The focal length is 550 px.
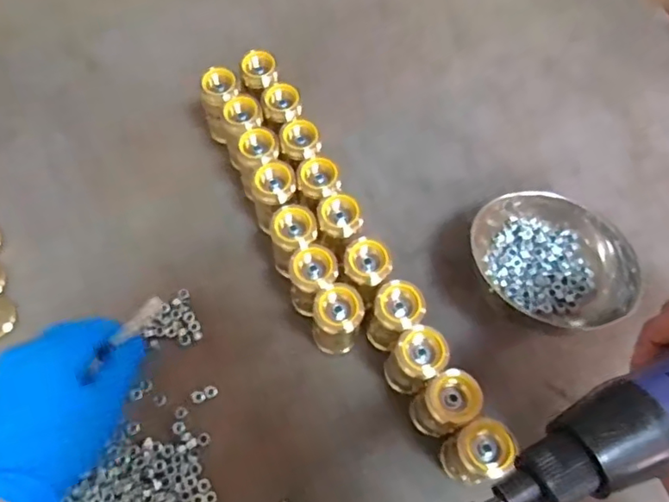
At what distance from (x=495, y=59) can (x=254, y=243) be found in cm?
26.4

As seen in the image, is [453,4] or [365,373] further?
[453,4]

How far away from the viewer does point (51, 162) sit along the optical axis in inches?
16.80

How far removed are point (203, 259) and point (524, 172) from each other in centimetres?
26.2

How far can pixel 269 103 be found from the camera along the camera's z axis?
40.8cm

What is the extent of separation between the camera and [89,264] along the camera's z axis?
0.402 meters

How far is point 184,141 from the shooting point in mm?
453

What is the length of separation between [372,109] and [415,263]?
0.453 feet

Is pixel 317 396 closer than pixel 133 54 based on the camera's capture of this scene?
Yes

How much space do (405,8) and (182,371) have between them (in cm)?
36.2

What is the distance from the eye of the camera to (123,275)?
40.0cm

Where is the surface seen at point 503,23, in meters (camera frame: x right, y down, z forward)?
(0.149, -0.201, 0.497)

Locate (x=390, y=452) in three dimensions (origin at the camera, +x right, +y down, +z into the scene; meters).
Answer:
(0.036, 0.131, 0.360)

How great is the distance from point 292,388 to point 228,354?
52 mm

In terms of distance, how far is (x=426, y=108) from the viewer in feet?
1.523

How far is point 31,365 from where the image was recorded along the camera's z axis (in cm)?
28.4

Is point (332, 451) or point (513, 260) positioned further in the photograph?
point (513, 260)

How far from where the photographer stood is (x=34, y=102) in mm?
442

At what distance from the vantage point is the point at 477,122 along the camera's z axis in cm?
46.1

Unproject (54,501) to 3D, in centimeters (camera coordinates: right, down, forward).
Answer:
(-13.5, 12.1, 25.7)

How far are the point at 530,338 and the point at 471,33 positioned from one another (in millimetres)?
275

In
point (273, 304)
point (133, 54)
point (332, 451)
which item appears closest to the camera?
point (332, 451)

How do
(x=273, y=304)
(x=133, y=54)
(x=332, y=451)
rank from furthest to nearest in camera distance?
(x=133, y=54), (x=273, y=304), (x=332, y=451)
